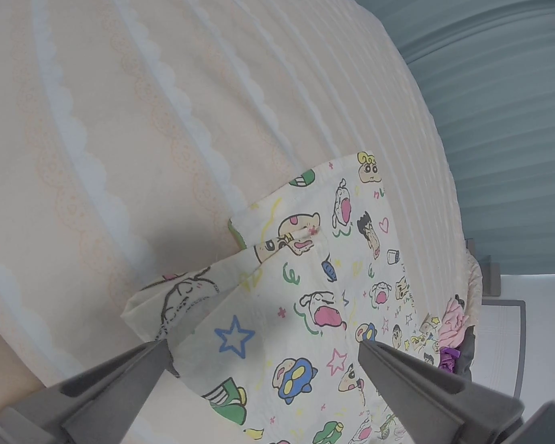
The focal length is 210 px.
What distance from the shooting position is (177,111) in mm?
133

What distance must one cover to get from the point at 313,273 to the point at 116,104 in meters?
0.193

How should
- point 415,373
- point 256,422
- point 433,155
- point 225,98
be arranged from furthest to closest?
1. point 433,155
2. point 225,98
3. point 256,422
4. point 415,373

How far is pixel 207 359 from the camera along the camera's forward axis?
3.68 inches

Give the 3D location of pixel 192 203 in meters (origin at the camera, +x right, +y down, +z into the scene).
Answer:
(-0.055, -0.013, 0.130)

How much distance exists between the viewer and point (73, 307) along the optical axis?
0.246ft

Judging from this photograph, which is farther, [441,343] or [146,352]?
[441,343]

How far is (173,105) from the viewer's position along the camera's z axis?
0.432ft

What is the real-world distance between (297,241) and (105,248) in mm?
134

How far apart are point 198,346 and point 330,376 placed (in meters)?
0.141

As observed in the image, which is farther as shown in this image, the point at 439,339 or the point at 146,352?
the point at 439,339

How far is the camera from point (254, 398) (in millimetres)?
115

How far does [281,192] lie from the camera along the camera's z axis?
175 millimetres

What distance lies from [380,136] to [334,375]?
0.377 metres

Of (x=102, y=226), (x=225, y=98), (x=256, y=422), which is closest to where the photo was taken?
(x=102, y=226)

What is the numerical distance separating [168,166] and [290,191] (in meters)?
0.100

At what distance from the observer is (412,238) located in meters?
0.385

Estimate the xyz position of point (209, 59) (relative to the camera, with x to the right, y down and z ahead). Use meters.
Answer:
(-0.057, -0.148, 0.158)

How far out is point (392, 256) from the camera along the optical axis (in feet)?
0.995

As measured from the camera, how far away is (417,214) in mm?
423

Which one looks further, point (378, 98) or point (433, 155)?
point (433, 155)

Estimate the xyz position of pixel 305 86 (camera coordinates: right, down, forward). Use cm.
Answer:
(3.6, -16.7, 23.7)

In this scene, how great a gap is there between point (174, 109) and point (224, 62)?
8.2cm
